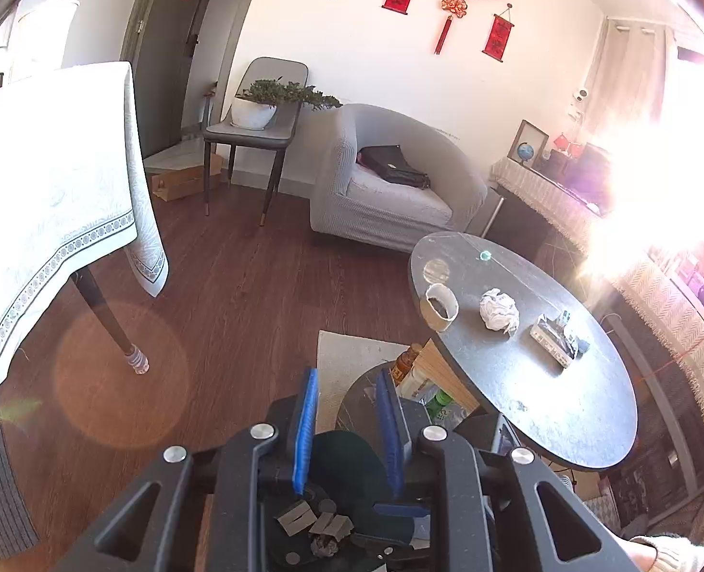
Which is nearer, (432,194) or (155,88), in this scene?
(432,194)

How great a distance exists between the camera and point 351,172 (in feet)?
3.592

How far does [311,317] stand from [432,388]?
0.518 metres

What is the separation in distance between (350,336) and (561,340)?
0.730m

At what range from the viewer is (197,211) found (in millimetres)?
1323

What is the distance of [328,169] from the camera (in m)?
1.083

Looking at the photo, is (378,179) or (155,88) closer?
(378,179)

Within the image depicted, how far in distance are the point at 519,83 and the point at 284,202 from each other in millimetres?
1666

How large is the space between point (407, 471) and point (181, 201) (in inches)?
66.26

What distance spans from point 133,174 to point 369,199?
0.916 meters

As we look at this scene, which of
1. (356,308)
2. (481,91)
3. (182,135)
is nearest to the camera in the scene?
(356,308)

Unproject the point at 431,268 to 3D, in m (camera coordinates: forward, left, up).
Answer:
(0.385, -0.106, 0.024)

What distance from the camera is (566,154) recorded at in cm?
141.1

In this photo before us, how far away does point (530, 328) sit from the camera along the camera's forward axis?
1.151 feet

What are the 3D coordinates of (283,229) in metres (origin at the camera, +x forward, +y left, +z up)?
(1.403, 0.333, 0.281)

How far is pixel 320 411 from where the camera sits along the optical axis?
0.719 metres

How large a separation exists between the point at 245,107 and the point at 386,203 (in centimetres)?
79.0

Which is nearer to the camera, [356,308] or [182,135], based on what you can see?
[356,308]

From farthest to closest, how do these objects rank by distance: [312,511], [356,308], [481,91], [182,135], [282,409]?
[182,135], [481,91], [356,308], [312,511], [282,409]

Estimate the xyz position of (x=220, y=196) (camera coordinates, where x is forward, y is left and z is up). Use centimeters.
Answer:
(151.0, 74.2, 51.4)

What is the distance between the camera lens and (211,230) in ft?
4.029

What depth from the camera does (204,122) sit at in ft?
8.302

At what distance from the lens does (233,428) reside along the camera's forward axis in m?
0.608
